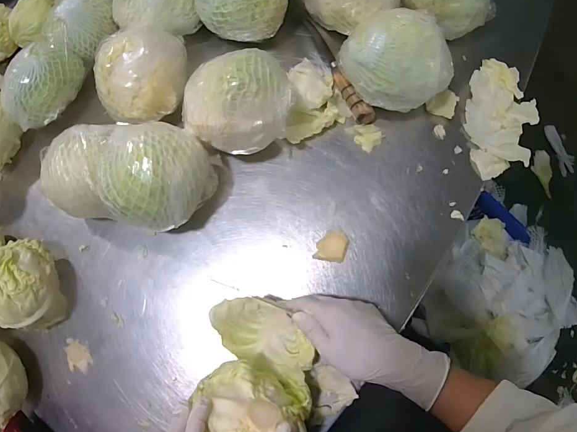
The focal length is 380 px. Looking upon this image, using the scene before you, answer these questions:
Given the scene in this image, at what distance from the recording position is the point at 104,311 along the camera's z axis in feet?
1.422

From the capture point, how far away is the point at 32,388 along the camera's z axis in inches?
16.18

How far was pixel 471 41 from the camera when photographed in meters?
0.505

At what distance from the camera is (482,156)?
44.9cm

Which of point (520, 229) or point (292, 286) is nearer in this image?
point (292, 286)

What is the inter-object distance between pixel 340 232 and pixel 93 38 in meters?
0.431

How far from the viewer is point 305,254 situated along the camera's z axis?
44.4 centimetres

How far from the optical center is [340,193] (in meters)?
0.456

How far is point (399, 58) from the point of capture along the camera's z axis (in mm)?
374

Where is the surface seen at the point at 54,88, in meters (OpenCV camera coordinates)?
(-0.301, -0.183, 0.418)

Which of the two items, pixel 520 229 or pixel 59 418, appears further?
pixel 520 229

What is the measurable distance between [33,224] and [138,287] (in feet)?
0.668

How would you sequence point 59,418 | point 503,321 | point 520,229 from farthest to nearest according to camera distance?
point 520,229
point 503,321
point 59,418

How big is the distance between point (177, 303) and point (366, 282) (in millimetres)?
224

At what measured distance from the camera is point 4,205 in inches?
18.64

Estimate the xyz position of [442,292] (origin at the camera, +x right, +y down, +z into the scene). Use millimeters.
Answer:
(406, 188, 931)

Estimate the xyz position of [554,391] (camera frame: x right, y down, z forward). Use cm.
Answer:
(102.6, 59.9, 106.2)

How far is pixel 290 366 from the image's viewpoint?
0.381 metres

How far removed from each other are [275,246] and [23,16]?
0.538 meters

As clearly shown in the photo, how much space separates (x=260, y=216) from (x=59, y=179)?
240mm

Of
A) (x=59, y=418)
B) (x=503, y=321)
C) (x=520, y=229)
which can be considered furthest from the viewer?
(x=520, y=229)

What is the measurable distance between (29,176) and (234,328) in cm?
39.1
